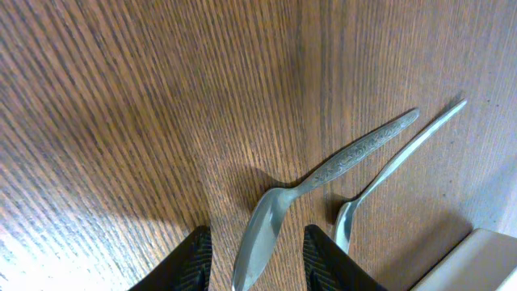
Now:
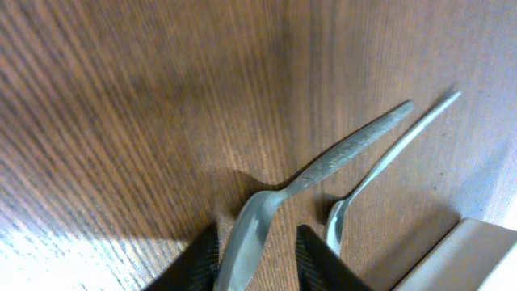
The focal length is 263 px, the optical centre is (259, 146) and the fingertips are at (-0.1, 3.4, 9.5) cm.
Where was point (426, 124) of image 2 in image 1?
[433, 131]
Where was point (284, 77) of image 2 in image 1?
[298, 84]
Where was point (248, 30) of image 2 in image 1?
[267, 42]
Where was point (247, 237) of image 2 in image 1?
[261, 230]
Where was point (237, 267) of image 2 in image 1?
[253, 256]
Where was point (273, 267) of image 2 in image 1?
[284, 262]
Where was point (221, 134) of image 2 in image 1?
[241, 133]
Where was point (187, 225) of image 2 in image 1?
[208, 216]
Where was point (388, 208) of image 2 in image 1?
[396, 213]
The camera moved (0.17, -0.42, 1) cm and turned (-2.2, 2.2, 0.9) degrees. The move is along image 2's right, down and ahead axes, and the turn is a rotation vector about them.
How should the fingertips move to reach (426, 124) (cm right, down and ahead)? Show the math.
Match in image 1: (433, 131)
Lens distortion: small
Without the rotation = (433, 131) rotated by (2.2, -2.2, -0.9) degrees = (419, 119)
Shift in x = 419 - 426 = -7 px, too small to triangulate
Estimated depth ~ 15.7 cm
Right of the camera = (x - centre x) * depth / focal length = (426 - 259) * 15.7 / 263 = 10.0 cm
Down from the camera = (y - centre y) * depth / focal length = (124 - 146) * 15.7 / 263 = -1.3 cm
From the fingertips = (right, down, depth) - fingertips = (10.0, -1.3, 15.7) - (-0.1, 3.4, 9.5) = (10.1, -4.7, 6.2) cm
Between the fingers? no
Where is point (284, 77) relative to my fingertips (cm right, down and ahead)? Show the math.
Match in image 1: (298, 84)
Lens distortion: small
Without the rotation = (298, 84) rotated by (2.2, -2.2, -0.9) degrees = (287, 73)
Shift in y = 73 - 77 = -4 px, too small to triangulate
Estimated depth ~ 8.9 cm
Right of the camera = (x - centre x) * depth / focal length = (284 - 259) * 8.9 / 263 = 0.8 cm
Down from the camera = (y - centre y) * depth / focal length = (77 - 146) * 8.9 / 263 = -2.3 cm
From the fingertips = (right, down, depth) - fingertips = (0.8, -2.3, 8.9) - (-0.1, 3.4, 9.5) = (0.9, -5.7, -0.6) cm
Between the fingers? no
